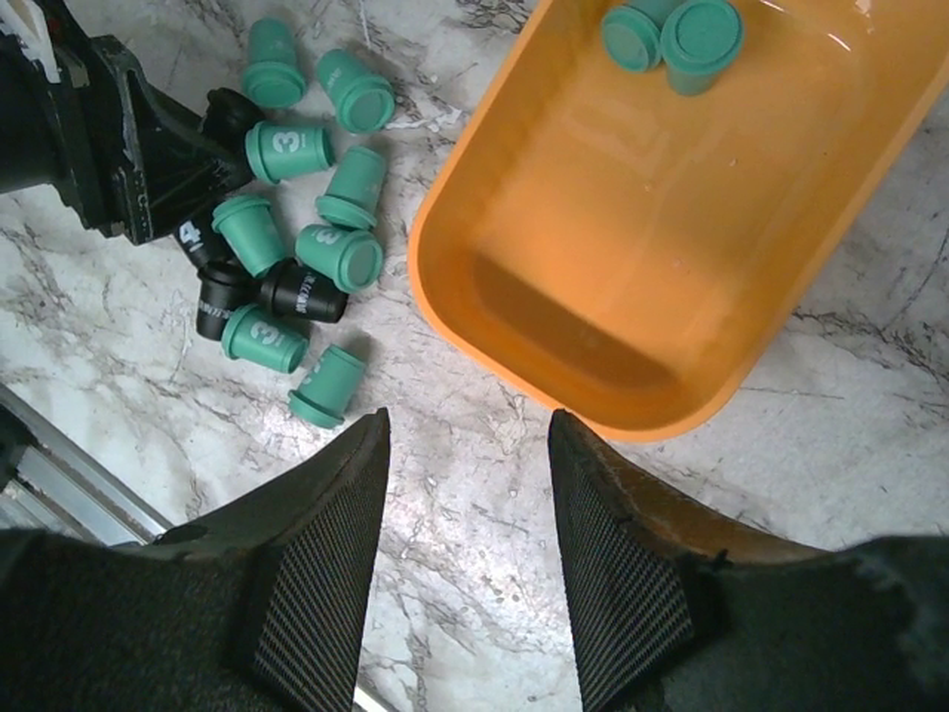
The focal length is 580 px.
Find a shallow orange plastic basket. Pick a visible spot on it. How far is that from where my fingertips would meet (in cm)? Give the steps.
Where the fingertips would meet: pixel (455, 430), depth ≈ 14.9 cm
Shallow orange plastic basket: pixel (620, 236), depth ≈ 31.5 cm
Forward = object depth - fingertip depth = 31.5 - 14.9 = 16.6 cm
Right of the fingertips ≈ 8.3 cm
Down from the fingertips ≈ -8.4 cm
Total distance = sqrt(forward^2 + right^2 + down^2) = sqrt(16.6^2 + 8.3^2 + (-8.4)^2) = 20.4 cm
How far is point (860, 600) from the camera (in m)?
0.036
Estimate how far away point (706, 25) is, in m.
0.265
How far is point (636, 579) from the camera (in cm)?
7.2
